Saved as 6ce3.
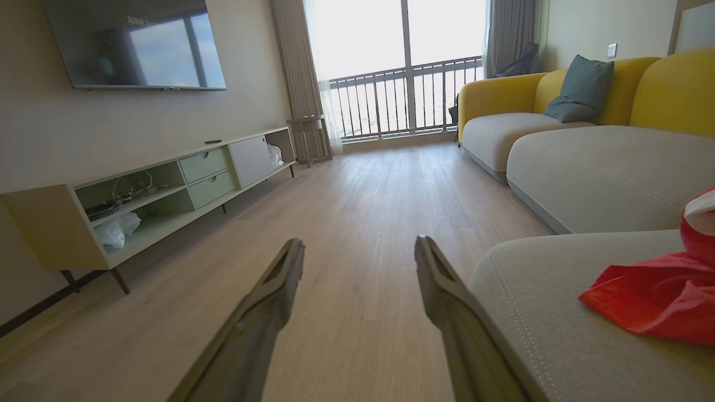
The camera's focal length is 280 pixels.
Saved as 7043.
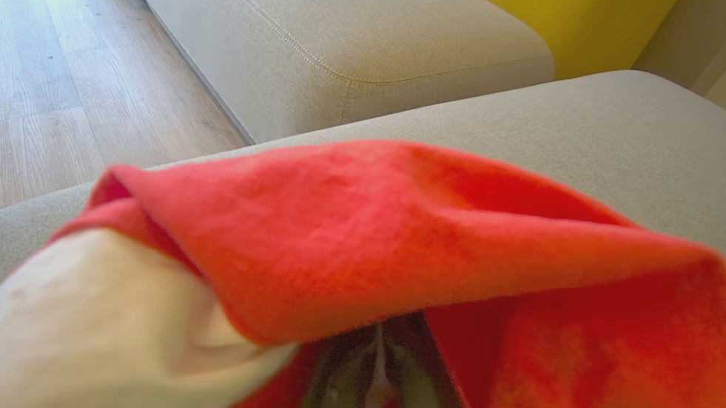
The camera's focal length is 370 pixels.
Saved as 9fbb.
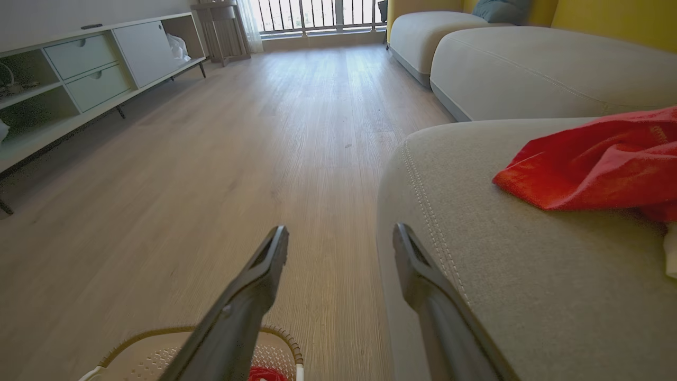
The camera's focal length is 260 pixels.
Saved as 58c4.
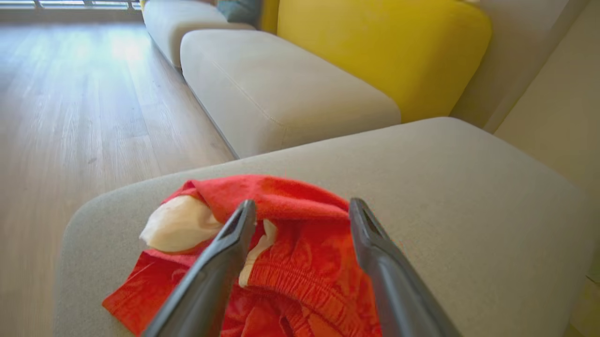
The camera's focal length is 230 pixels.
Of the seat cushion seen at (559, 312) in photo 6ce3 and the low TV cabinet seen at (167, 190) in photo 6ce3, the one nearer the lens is the seat cushion.
